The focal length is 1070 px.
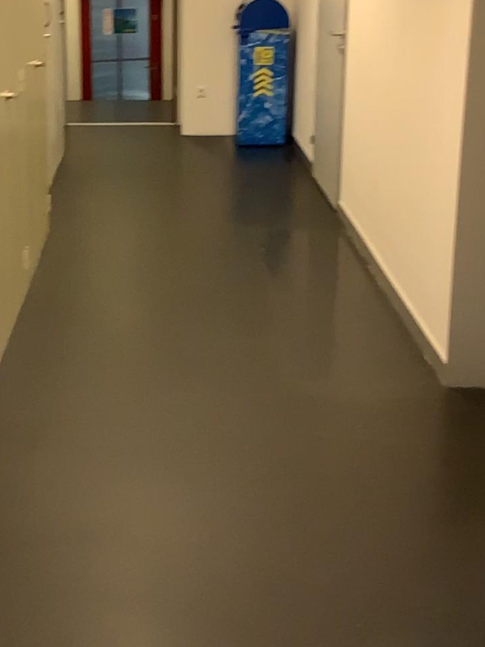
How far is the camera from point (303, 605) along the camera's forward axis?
2.69m

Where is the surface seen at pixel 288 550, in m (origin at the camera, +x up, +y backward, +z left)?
(-0.59, -2.91, -0.12)

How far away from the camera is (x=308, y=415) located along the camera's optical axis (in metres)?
3.68

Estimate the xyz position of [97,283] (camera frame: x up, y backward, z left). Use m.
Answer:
(0.18, -4.87, 0.66)

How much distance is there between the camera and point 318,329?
14.5 feet

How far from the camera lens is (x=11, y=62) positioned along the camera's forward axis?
4279 mm

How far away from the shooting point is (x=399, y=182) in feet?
14.7

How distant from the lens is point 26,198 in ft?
16.0

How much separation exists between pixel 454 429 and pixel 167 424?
3.06ft

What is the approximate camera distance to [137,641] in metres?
2.54

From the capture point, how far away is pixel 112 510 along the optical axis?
3062 millimetres

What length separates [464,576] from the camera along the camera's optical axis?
2.86 metres

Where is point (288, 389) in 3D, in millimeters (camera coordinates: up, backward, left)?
(-229, -3864, -159)
